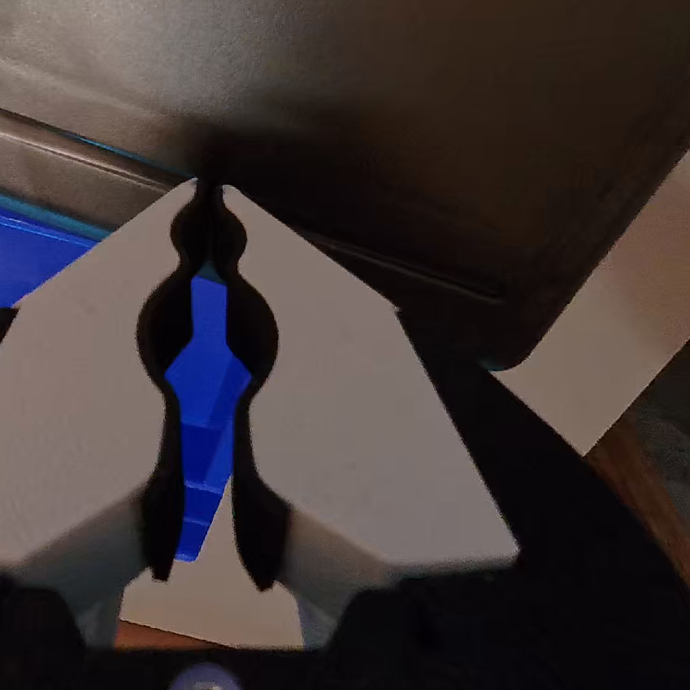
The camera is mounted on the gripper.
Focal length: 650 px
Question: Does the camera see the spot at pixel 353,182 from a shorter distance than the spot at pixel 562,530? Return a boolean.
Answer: False

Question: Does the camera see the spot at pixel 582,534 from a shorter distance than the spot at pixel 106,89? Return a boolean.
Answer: True

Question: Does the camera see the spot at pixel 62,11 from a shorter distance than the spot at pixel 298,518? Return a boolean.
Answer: False

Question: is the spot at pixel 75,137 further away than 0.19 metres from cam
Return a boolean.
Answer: False

